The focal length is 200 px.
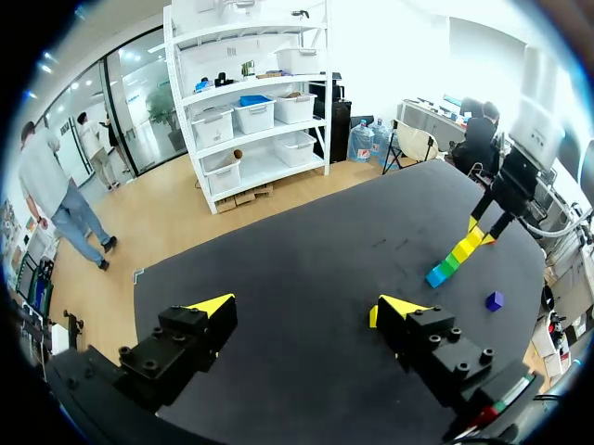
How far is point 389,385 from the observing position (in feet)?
0.652

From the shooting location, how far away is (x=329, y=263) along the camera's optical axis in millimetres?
357

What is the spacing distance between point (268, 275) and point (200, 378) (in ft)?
0.740

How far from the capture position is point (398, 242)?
388 mm

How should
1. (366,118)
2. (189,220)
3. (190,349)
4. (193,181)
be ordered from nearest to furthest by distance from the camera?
(190,349), (189,220), (193,181), (366,118)

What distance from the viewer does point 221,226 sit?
139.6cm

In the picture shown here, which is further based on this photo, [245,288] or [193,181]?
[193,181]

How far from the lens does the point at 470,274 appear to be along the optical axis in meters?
0.314

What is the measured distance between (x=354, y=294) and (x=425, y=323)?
0.267 metres

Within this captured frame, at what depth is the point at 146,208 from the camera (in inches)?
61.71

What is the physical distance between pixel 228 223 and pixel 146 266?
0.775 m

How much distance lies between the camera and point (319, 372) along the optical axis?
8.83 inches

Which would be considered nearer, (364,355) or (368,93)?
(364,355)

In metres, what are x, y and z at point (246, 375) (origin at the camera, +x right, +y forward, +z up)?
(-0.088, 0.218, -0.219)

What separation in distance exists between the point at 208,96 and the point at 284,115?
599 mm

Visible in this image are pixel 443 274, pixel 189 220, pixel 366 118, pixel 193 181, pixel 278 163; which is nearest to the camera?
pixel 443 274

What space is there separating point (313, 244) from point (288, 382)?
0.853ft

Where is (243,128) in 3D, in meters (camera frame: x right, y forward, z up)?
(-0.436, 1.203, 0.692)

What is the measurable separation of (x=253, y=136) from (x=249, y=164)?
0.452 meters

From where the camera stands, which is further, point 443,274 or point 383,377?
point 443,274

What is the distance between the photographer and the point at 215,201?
4.988ft

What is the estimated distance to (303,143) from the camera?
1613 millimetres

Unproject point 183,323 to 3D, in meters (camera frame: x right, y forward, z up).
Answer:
(-0.050, 0.062, -0.040)
